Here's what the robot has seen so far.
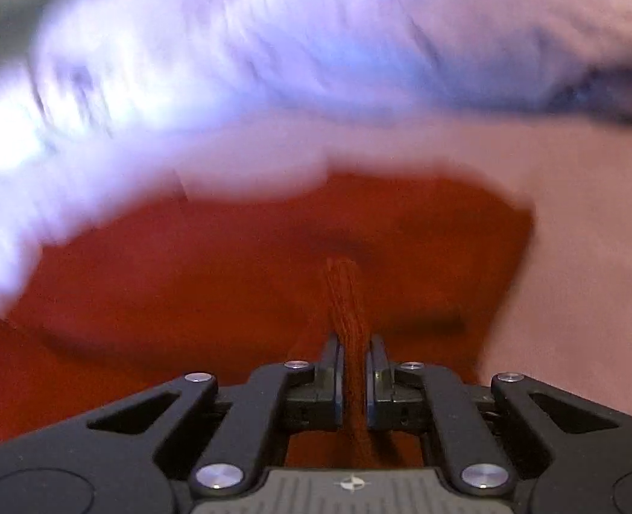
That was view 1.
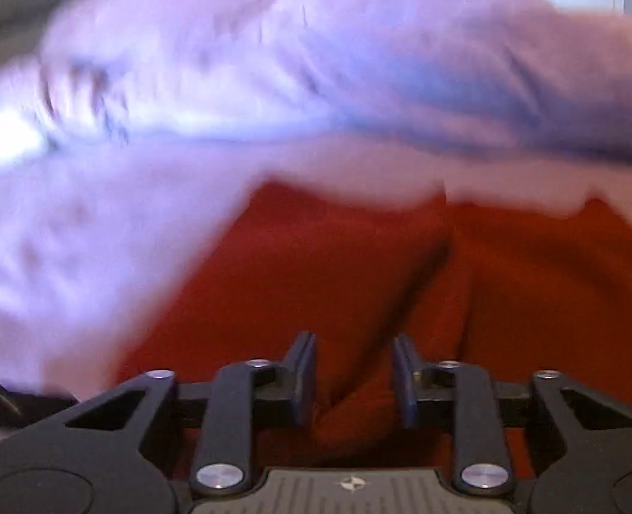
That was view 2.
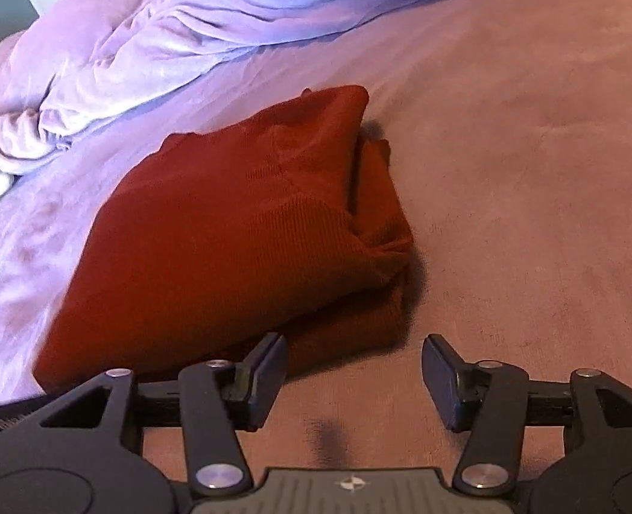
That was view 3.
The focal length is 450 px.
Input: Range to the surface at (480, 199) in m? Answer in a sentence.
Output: Seen from the camera, the surface at (480, 199) lies at a depth of 0.237 meters.
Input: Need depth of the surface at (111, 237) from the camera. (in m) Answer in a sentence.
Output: The camera's distance to the surface at (111, 237) comes out to 0.286 meters.
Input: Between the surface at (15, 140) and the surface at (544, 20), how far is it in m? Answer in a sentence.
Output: In the real scene, the surface at (544, 20) and the surface at (15, 140) are separated by 0.958 meters, point to point.
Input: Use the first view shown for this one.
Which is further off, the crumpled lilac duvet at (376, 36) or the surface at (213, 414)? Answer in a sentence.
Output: Out of the crumpled lilac duvet at (376, 36) and the surface at (213, 414), the one further from the camera is the crumpled lilac duvet at (376, 36).
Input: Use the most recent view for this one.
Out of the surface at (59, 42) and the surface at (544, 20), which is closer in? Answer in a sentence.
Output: Comparing how far the surface at (59, 42) and the surface at (544, 20) are from the camera, the nearer is the surface at (544, 20).
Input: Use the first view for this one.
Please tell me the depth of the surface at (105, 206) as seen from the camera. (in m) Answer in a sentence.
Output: The photo places the surface at (105, 206) at a depth of 0.499 meters.
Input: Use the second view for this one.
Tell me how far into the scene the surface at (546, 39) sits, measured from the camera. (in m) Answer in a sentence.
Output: The surface at (546, 39) lies at roughly 0.389 meters from the camera.
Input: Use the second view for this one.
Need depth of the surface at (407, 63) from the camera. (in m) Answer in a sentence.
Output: From where the picture was taken, the surface at (407, 63) is about 0.478 meters away.
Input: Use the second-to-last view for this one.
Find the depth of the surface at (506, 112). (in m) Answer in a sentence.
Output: Judging by eye, the surface at (506, 112) is 0.440 meters from the camera.
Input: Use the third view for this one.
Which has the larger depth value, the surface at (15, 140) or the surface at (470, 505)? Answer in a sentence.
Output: As for the surface at (15, 140) and the surface at (470, 505), the farther away is the surface at (15, 140).
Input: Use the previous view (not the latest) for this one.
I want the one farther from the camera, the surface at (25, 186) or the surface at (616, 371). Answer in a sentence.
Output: Between the surface at (25, 186) and the surface at (616, 371), the one lying at greater depth is the surface at (25, 186).
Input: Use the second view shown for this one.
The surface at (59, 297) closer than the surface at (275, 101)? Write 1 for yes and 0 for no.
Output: 1
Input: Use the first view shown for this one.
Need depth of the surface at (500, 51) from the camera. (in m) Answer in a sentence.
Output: The surface at (500, 51) appears at a camera distance of 0.410 meters.
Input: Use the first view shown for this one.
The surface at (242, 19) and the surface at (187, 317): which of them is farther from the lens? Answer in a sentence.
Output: Of the two, the surface at (242, 19) and the surface at (187, 317), the farther is the surface at (242, 19).
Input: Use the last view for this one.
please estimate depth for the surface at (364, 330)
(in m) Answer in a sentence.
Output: The surface at (364, 330) lies at roughly 0.193 meters from the camera.
